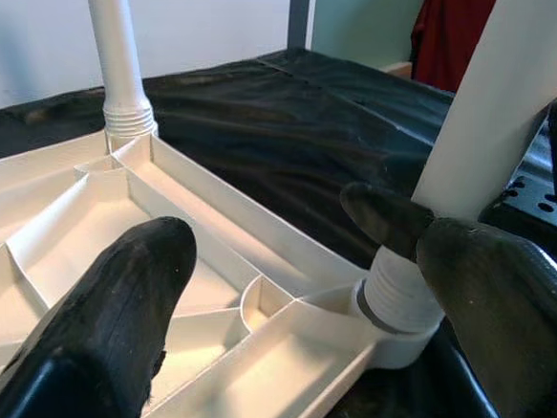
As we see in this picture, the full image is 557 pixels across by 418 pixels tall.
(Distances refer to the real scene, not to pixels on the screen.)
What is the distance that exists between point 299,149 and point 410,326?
1.068 feet

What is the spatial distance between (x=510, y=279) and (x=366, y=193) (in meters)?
0.119

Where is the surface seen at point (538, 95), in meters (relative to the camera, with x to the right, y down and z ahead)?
(0.097, -0.042, 0.142)

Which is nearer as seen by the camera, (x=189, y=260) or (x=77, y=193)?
(x=189, y=260)

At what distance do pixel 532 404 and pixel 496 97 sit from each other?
119 millimetres

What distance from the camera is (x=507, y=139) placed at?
153 millimetres

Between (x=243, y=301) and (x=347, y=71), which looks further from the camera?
(x=347, y=71)

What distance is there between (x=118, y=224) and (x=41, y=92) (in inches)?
15.87

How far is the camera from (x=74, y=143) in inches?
16.44

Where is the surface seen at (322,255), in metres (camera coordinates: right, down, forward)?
(0.035, 0.037, 0.305)

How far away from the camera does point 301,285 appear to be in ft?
1.037

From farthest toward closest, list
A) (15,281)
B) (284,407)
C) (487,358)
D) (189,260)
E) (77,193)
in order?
(77,193) > (15,281) > (284,407) > (189,260) > (487,358)

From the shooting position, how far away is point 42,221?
0.309 metres

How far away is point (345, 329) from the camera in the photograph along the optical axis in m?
0.253

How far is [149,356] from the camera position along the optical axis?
0.074 m

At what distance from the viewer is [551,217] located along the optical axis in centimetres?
15.4

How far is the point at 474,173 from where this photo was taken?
0.165m

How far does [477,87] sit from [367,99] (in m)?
0.548

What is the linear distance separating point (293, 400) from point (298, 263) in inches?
4.74

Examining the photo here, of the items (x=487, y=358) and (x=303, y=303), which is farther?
(x=303, y=303)

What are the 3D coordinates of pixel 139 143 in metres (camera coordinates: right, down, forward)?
(-0.159, -0.075, 0.435)

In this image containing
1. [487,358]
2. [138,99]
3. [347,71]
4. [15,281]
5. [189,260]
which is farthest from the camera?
[347,71]

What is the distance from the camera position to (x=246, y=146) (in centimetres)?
51.7
